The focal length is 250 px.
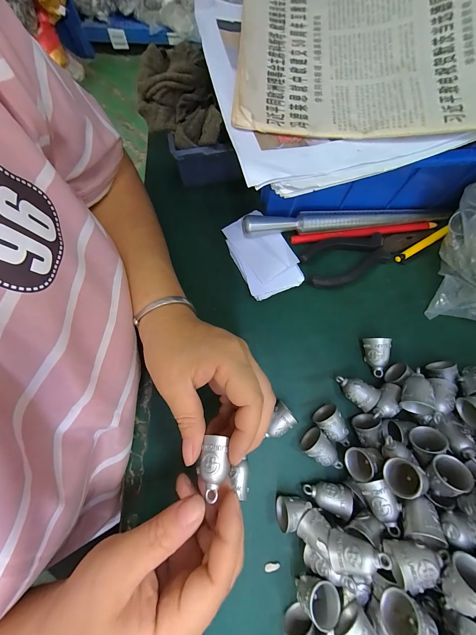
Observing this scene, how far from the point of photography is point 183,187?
30.2 cm

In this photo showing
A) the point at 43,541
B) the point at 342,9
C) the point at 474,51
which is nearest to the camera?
the point at 43,541

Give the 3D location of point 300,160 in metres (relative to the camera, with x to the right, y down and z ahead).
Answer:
(0.049, -0.125, 0.203)

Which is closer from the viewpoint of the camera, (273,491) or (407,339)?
(273,491)

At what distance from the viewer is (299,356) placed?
0.263 metres

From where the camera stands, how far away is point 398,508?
7.45 inches

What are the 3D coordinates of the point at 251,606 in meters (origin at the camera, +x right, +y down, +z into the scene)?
(0.011, 0.236, 0.208)

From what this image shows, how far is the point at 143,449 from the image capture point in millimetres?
234

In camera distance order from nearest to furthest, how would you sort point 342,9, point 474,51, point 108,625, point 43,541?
point 108,625, point 43,541, point 474,51, point 342,9

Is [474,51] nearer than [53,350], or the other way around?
[53,350]

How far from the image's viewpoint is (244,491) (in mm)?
210

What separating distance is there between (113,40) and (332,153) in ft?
7.383

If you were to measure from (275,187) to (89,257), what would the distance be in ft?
0.475

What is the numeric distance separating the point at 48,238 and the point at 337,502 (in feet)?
0.912

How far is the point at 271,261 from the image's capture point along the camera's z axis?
0.888 ft

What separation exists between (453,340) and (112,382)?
0.326 m

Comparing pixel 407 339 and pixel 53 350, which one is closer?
pixel 53 350

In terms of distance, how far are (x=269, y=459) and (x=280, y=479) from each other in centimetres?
1.8

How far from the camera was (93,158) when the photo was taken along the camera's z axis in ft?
0.596

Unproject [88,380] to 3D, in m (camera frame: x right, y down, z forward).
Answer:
(-0.099, 0.041, 0.168)

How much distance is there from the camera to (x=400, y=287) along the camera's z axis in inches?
11.12

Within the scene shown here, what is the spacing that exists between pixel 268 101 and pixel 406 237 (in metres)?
0.198

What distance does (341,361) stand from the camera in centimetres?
26.1
